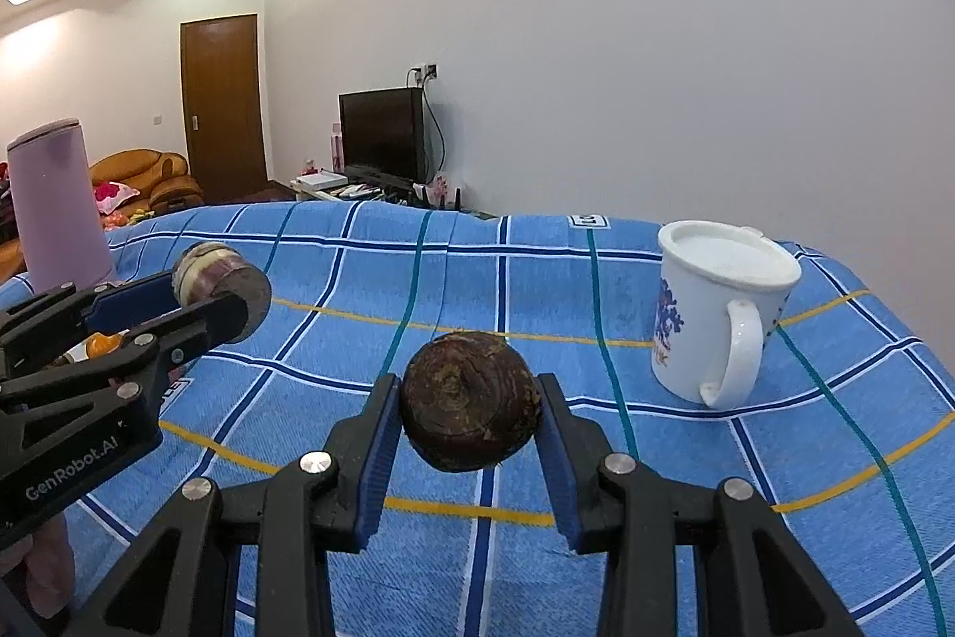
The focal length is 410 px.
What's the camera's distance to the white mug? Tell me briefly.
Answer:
Approximately 18.4 cm.
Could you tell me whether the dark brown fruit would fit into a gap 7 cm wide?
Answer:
yep
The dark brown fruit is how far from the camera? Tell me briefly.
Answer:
Estimated at 10.5 cm.
